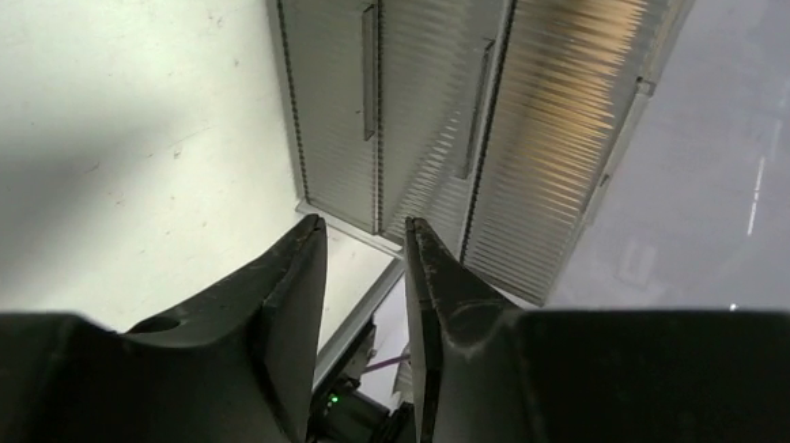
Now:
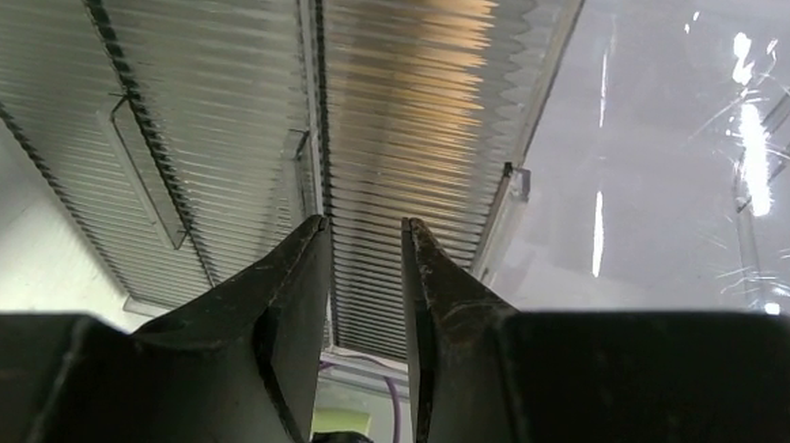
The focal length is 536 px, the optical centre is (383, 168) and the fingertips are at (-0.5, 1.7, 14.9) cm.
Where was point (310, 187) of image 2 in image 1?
[485, 87]
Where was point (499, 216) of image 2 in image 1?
[626, 121]
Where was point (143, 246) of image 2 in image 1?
[336, 140]
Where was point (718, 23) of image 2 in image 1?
out of view
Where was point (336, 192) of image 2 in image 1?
[500, 106]
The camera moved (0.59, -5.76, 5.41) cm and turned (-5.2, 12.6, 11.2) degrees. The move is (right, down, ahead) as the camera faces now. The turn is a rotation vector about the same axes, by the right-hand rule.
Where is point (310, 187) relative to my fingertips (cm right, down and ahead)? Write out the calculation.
In image 1: (485, 87)
Lens distortion: small
Without the rotation = (485, 87) rotated by (5.2, -12.6, -11.2) degrees = (345, 31)
Parallax in y = 31 - 187 = -156 px
Pixels from centre = 31 - 168 = -137 px
Depth = (focal length * move down - pixels from centre * move ahead) / parallax = (536 * (-5.76) - (-137) * 5.41) / (-156) = (-3087.36 - (-741.17)) / (-156) = -2346.19 / (-156) = 15.0 cm
Right of the camera = (x - centre x) * depth / focal length = (310 - 383) * 15.0 / 536 = -2.0 cm
Down from the camera = (y - centre y) * depth / focal length = (187 - 168) * 15.0 / 536 = 0.5 cm
From the fingertips = (right, down, depth) - fingertips = (-2.0, 0.5, 15.0) - (-0.5, 1.7, 14.9) = (-1.5, -1.2, 0.1) cm
Between the fingers? maybe
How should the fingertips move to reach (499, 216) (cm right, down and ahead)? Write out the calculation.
In image 1: (626, 121)
Lens distortion: small
Without the rotation = (626, 121) rotated by (5.2, -12.6, -11.2) degrees = (481, 43)
Parallax in y = 43 - 216 = -173 px
Pixels from centre = 43 - 168 = -125 px
Depth = (focal length * move down - pixels from centre * move ahead) / parallax = (536 * (-5.76) - (-125) * 5.41) / (-173) = (-3087.36 - (-676.25)) / (-173) = -2411.11 / (-173) = 13.9 cm
Right of the camera = (x - centre x) * depth / focal length = (499 - 383) * 13.9 / 536 = 3.0 cm
Down from the camera = (y - centre y) * depth / focal length = (216 - 168) * 13.9 / 536 = 1.2 cm
From the fingertips = (right, down, depth) - fingertips = (3.0, 1.2, 13.9) - (-0.5, 1.7, 14.9) = (3.5, -0.5, -1.0) cm
Between the fingers? maybe
